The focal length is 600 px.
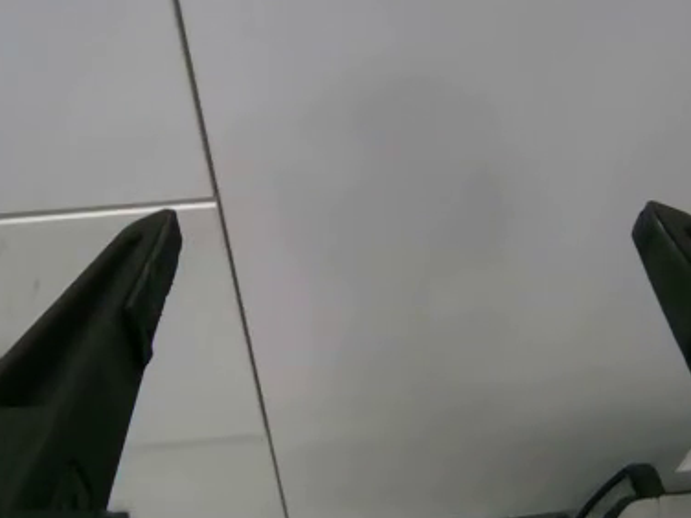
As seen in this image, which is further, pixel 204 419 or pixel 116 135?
pixel 204 419

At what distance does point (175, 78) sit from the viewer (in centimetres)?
25.7

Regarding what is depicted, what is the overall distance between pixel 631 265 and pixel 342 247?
0.173m

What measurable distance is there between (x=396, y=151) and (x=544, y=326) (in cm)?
16.9

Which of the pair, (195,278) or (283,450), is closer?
(195,278)

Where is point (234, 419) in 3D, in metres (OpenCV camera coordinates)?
(-0.076, 0.113, 0.424)

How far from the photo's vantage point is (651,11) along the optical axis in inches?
9.80

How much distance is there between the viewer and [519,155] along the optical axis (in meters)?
0.293

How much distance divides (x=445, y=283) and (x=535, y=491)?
0.288 metres

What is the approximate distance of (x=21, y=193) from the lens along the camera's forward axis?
0.292 metres

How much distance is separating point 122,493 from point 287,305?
9.83 inches

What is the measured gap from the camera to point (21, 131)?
270 millimetres

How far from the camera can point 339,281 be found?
342 millimetres

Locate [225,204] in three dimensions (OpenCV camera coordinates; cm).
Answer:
(-5.8, -2.6, 30.1)

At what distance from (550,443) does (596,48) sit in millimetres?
331

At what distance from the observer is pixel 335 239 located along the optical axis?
0.322 meters

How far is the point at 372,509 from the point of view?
1.736 ft

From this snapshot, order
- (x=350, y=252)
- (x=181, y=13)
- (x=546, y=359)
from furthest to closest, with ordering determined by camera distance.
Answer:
(x=546, y=359) > (x=350, y=252) > (x=181, y=13)

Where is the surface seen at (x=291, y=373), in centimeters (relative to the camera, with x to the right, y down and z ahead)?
(-3.4, 7.5, 39.4)

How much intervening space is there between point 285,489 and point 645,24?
41.8cm

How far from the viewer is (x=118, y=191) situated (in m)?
0.293

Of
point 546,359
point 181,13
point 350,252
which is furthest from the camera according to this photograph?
point 546,359

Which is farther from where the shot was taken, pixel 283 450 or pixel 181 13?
pixel 283 450
